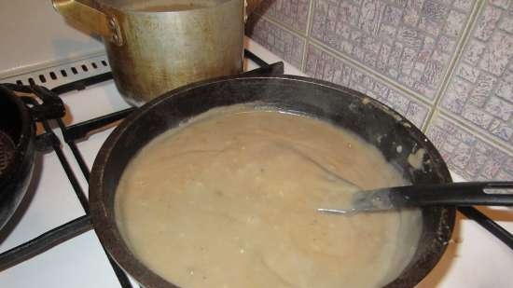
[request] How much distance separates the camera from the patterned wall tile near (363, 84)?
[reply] 47.9 cm
